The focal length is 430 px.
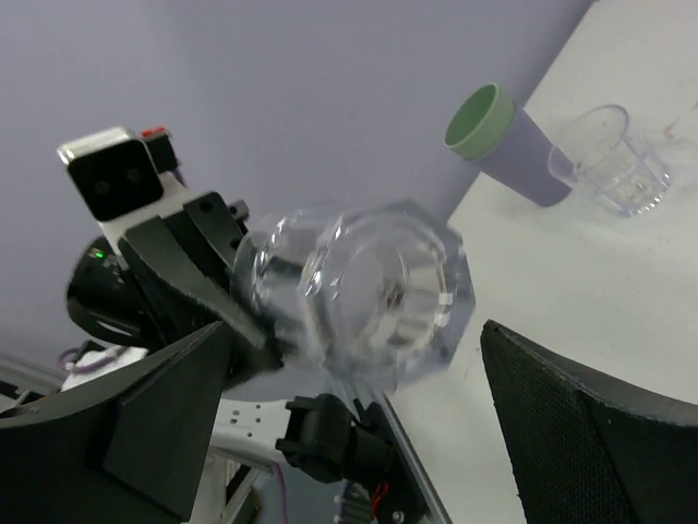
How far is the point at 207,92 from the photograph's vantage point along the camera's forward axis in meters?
0.64

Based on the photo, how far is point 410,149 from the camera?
73.6cm

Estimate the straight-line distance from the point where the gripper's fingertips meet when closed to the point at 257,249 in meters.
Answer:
0.05

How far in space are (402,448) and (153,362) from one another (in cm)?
50.5

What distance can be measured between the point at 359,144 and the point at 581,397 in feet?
2.21

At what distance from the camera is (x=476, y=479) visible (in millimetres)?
441

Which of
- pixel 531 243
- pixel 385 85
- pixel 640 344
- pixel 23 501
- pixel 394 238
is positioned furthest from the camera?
pixel 385 85

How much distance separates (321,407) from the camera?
503mm

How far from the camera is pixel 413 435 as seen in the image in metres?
0.56

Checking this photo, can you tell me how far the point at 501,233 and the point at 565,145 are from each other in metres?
0.19

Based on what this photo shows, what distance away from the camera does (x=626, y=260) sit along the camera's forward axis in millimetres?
416

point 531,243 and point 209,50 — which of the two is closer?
point 531,243

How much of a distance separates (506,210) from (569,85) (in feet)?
0.71

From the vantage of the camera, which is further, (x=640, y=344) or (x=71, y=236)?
(x=71, y=236)

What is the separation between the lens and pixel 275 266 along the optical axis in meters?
0.16

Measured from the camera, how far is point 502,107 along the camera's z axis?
46.0cm

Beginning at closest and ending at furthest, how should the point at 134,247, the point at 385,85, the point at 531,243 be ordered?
the point at 134,247 < the point at 531,243 < the point at 385,85

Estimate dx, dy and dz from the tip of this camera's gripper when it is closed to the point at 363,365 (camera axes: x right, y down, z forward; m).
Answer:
(0.003, 0.013, -0.009)

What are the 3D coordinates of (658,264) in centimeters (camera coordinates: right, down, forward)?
(27.3, -0.4, 38.6)

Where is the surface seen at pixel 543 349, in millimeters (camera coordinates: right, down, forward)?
(49, 21, 113)

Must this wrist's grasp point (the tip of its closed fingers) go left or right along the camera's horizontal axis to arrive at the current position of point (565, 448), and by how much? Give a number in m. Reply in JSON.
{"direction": "right", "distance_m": 0.045}

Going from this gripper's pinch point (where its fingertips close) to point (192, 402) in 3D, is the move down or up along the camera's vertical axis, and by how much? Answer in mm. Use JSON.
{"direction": "down", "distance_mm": 18}

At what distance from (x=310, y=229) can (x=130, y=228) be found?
126 millimetres

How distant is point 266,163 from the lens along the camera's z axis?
27.18 inches

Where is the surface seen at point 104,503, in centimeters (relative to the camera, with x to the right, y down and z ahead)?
(-4.5, 4.2, 7.6)

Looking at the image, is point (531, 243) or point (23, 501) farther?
point (531, 243)

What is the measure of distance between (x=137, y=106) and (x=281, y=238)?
1.956ft
